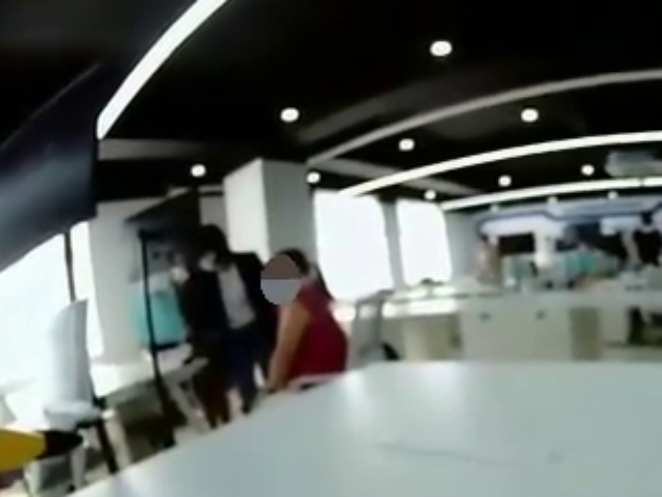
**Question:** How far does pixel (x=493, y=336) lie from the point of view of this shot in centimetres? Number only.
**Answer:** 272

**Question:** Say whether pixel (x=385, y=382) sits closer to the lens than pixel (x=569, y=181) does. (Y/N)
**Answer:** Y

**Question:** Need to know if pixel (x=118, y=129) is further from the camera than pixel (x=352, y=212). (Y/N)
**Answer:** N

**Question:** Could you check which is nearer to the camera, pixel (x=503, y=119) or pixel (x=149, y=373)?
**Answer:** pixel (x=149, y=373)

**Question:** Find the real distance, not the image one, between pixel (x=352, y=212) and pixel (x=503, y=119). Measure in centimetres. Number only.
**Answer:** 208

